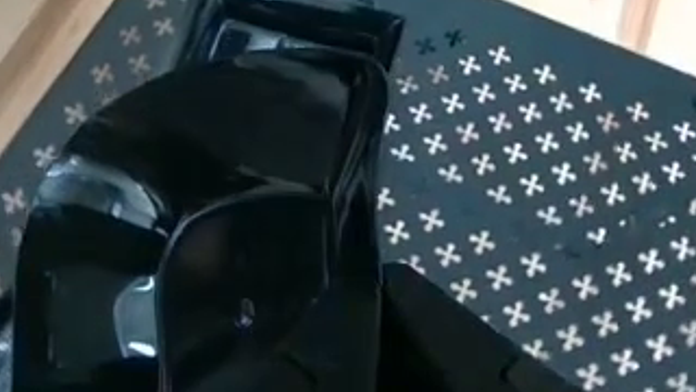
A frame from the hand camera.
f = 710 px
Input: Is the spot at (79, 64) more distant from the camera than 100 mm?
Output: Yep
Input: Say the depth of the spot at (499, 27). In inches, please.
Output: 9.3 in
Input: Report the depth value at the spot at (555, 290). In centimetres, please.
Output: 20.3 cm
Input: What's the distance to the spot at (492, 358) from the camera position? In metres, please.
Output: 0.073 m
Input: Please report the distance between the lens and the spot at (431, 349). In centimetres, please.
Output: 7.6 cm
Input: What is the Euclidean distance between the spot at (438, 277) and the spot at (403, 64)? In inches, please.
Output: 2.8 in
